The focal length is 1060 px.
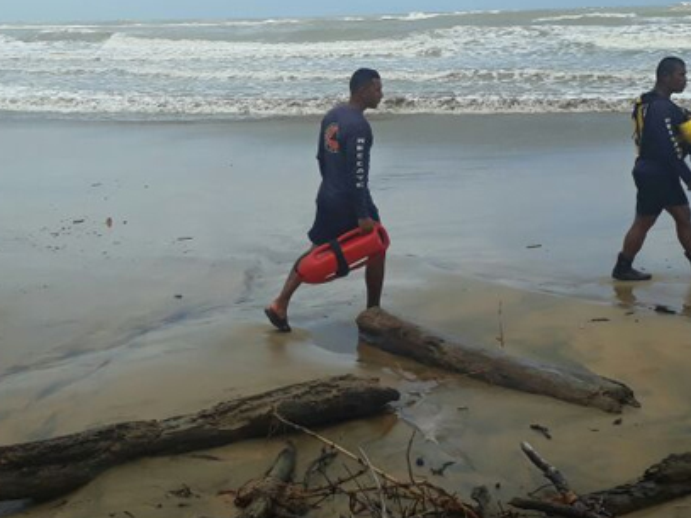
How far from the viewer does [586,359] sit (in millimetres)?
6084

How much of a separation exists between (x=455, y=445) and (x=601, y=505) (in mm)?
1004

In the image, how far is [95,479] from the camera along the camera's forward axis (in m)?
4.26

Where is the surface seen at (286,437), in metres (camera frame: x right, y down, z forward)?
(-0.27, 0.80, 4.70)

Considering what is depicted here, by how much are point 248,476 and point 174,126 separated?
14.0m

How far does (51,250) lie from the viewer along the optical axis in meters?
9.05

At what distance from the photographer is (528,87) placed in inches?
896

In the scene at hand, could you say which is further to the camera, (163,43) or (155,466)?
(163,43)

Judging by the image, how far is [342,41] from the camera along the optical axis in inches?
1303

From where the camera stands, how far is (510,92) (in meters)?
22.1

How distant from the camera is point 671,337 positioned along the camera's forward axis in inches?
250

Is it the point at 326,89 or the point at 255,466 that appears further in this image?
the point at 326,89

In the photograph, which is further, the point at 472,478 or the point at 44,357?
the point at 44,357

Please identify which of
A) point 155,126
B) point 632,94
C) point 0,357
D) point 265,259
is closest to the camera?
point 0,357

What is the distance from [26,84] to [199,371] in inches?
845

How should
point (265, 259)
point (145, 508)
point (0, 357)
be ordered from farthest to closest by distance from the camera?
point (265, 259), point (0, 357), point (145, 508)

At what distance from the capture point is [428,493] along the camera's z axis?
161 inches

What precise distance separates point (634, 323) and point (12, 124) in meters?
14.1

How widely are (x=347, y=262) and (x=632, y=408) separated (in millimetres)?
2244

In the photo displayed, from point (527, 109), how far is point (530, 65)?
6499 mm

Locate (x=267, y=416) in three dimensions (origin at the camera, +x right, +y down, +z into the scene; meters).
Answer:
(-0.35, 0.70, 4.67)

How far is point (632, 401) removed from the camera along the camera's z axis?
17.0ft

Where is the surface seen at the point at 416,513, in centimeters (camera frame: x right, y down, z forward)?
(25, 88, 365)
